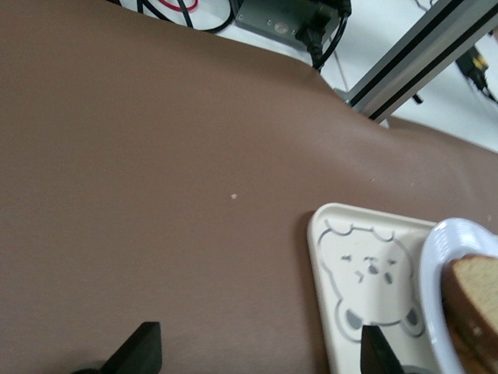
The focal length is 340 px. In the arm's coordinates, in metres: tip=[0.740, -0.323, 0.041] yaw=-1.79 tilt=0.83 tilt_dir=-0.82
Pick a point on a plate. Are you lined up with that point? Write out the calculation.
Plate: pixel (454, 237)
Going straight down, the gripper lands at: (224, 358)
Gap right in the image ≈ 0.212 m
Gap up in the image ≈ 0.119 m
Image right, in the arm's axes = (cos(yaw), sin(yaw)) = (cos(-1.79), sin(-1.79)) = (-0.217, -0.976)
Image up, in the arm's axes = (-sin(yaw), cos(yaw)) = (0.976, -0.217)
Move = gap right × image right + gap up × image up = 0.212 × (-0.217, -0.976) + 0.119 × (0.976, -0.217) = (0.070, -0.233) m
Target = tip + move = (0.740, -0.323) + (0.070, -0.233) = (0.810, -0.556) m
Length of the move = √(0.070² + (-0.233)²) = 0.243 m
Lined up (within 0.02 m)? 0.243 ≥ 0.02, so no
